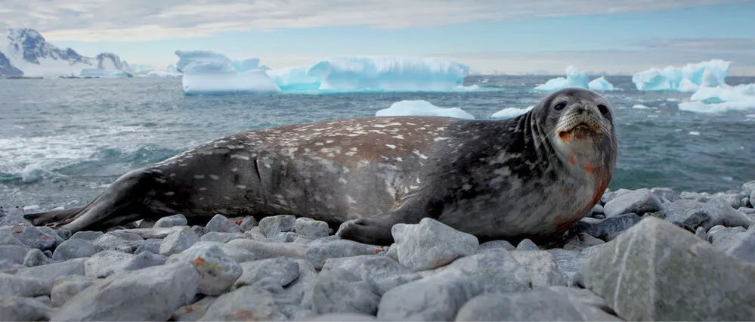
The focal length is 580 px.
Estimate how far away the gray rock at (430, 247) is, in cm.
197.9
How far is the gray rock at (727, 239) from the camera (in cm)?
281.3
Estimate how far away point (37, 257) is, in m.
2.270
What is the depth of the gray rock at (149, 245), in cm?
248.2
